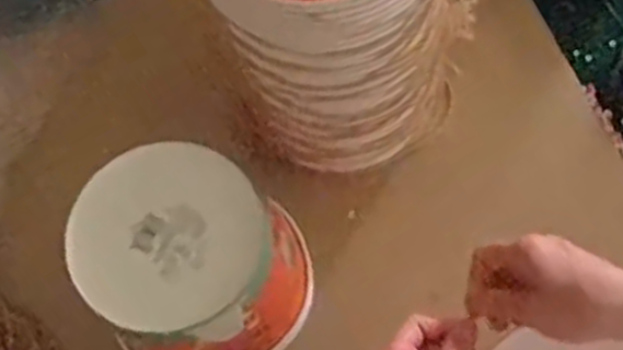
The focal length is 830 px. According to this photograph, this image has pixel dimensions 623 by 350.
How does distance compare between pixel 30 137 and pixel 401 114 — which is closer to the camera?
pixel 401 114

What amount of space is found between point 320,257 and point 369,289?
4.9 cm

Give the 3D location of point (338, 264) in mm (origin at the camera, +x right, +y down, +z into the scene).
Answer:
(23, 74, 681)

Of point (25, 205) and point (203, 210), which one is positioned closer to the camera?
point (203, 210)

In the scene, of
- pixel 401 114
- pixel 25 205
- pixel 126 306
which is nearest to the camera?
pixel 126 306

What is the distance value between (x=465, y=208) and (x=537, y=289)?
0.198 meters

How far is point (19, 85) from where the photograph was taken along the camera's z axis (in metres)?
0.749

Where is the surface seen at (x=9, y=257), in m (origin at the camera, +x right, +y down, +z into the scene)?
(-0.246, 0.068, 0.695)

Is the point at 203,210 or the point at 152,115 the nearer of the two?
the point at 203,210

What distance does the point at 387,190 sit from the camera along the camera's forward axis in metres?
0.699

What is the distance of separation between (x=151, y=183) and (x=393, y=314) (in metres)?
0.235

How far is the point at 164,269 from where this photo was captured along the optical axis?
0.543m

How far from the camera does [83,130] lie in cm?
73.4

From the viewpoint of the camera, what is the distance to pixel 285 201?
0.695m

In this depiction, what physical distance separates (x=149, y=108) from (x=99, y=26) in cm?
8.8

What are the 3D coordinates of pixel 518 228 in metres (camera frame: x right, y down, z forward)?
(0.174, 0.044, 0.681)

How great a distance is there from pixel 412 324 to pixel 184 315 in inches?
5.74

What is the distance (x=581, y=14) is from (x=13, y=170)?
517 mm

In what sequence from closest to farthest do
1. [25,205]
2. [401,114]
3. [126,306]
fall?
1. [126,306]
2. [401,114]
3. [25,205]

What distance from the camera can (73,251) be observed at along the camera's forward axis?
0.543m

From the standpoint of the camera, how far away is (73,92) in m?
0.743

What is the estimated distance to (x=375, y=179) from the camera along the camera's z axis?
0.700m

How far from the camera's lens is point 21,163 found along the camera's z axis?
730 mm
